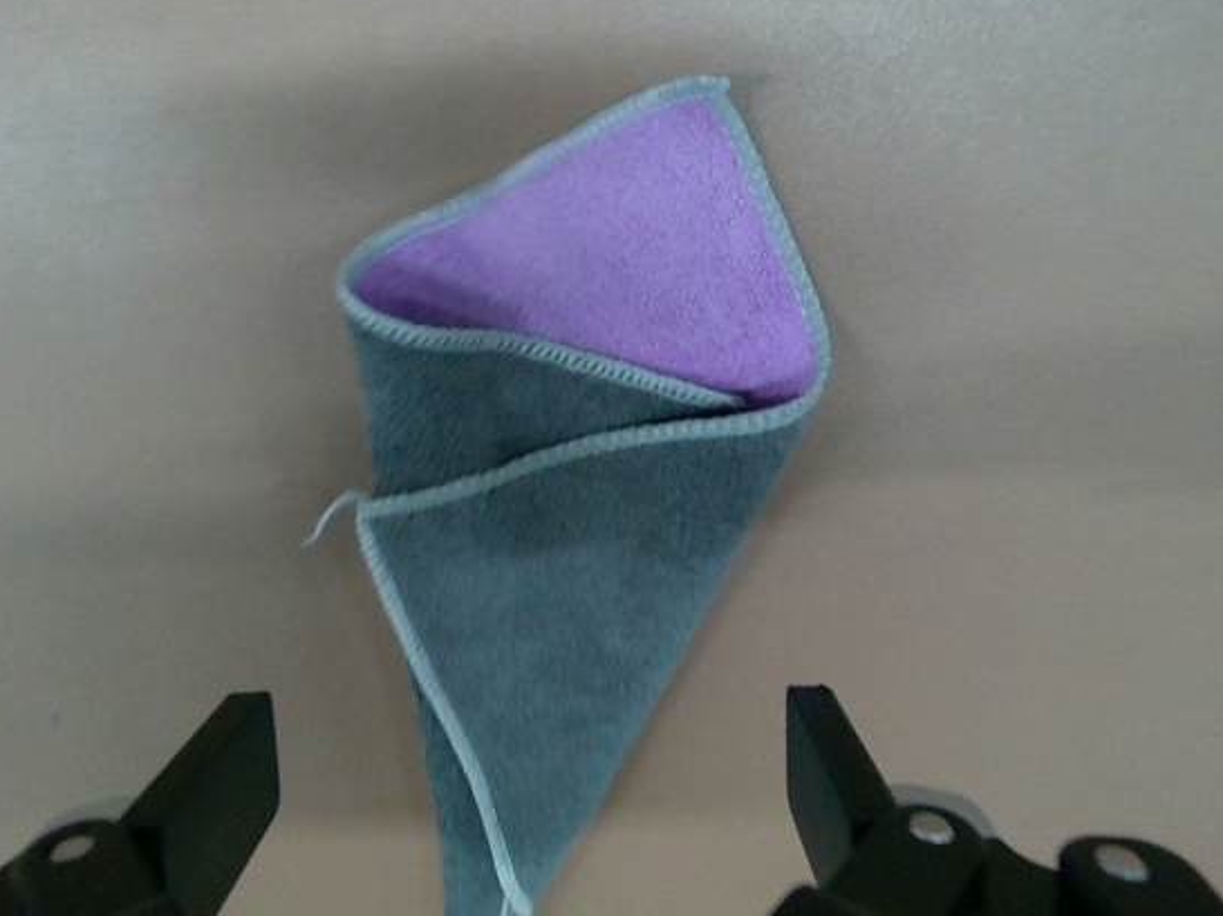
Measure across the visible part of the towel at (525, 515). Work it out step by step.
True size ≈ 13.1 cm
Edge pixels: (364, 554), (787, 454)
Size in pixels = sqrt((787 - 364)^2 + (554 - 454)^2) = 435 px
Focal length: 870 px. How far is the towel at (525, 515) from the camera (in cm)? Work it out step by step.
Distance = focal length * true size / size in pixels = 870 * 13.1 / 435 = 26.2 cm
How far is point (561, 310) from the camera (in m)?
0.242
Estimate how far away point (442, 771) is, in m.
0.300
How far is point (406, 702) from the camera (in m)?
0.296
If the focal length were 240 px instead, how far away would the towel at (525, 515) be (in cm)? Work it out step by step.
Distance = focal length * true size / size in pixels = 240 * 13.1 / 435 = 7.2 cm
